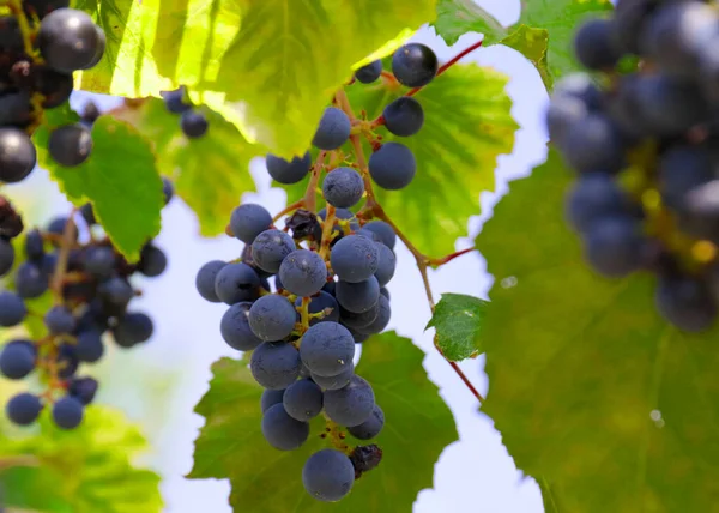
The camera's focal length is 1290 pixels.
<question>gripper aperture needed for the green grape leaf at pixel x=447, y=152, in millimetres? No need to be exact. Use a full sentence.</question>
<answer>Width-wise, the green grape leaf at pixel x=447, y=152 comes in at 64 mm.</answer>
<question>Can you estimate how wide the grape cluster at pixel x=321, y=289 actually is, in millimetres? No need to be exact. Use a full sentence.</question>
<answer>The span of the grape cluster at pixel x=321, y=289 from edge to edge is 49 mm.</answer>
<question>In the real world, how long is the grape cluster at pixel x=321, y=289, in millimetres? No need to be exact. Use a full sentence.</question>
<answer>From one end to the other, the grape cluster at pixel x=321, y=289 is roughly 112 mm.</answer>
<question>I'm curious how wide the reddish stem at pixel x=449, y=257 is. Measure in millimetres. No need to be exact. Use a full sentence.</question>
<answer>To fit around the reddish stem at pixel x=449, y=257, the fingers should spread 2 mm.</answer>
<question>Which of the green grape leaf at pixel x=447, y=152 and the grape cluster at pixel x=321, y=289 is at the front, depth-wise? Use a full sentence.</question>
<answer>Checking the green grape leaf at pixel x=447, y=152 against the grape cluster at pixel x=321, y=289, the one with less depth is the grape cluster.</answer>
